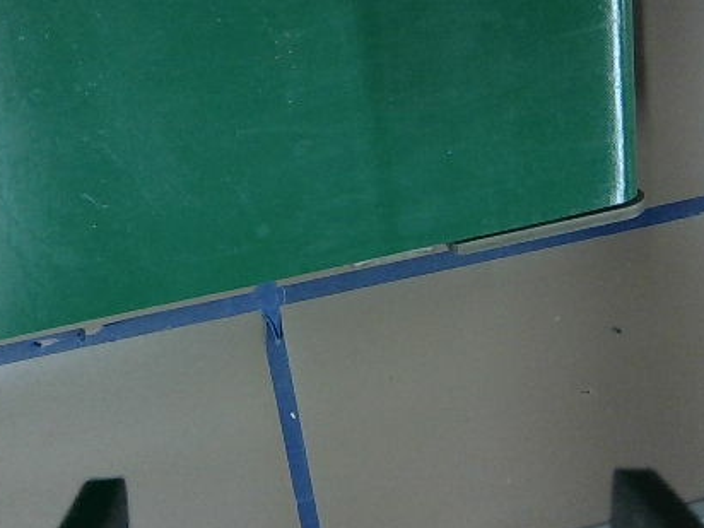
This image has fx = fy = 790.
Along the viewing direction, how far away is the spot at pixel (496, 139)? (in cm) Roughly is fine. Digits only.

29

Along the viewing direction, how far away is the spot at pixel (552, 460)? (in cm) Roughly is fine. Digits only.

46

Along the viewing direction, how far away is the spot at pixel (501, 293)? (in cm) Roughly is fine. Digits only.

40

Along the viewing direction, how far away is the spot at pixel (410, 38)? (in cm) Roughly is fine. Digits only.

27

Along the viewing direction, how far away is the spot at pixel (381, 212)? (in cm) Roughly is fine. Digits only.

30

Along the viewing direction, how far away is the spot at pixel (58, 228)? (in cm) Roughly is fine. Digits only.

28

